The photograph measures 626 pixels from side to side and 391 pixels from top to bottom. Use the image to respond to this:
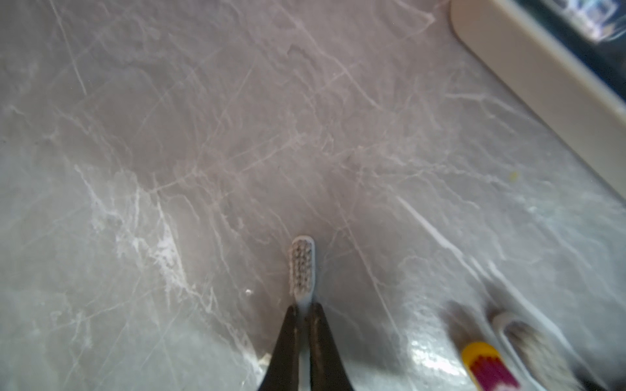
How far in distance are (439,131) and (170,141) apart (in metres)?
0.12

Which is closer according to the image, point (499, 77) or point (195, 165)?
point (499, 77)

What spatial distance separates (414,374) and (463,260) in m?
0.05

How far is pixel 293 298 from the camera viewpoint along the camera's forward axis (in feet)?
0.32

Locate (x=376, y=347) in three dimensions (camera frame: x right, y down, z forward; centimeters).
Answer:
(3.0, 6.2, 9.3)

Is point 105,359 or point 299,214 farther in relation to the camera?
point 105,359

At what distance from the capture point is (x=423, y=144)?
8.7cm

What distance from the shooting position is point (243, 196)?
3.98 inches

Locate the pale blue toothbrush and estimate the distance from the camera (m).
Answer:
(302, 264), 0.094 m

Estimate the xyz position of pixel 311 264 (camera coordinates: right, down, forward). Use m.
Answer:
(0.002, 0.029, 0.094)

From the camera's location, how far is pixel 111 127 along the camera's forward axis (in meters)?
0.11

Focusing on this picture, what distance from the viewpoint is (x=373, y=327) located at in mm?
93

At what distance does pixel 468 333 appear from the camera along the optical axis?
8.6 cm

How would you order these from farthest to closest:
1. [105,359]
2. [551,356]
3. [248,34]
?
[105,359]
[248,34]
[551,356]

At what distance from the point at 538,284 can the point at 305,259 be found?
0.289 ft

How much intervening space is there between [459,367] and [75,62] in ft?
0.74

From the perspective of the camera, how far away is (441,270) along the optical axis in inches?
3.44

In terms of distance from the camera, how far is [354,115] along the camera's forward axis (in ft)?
0.30
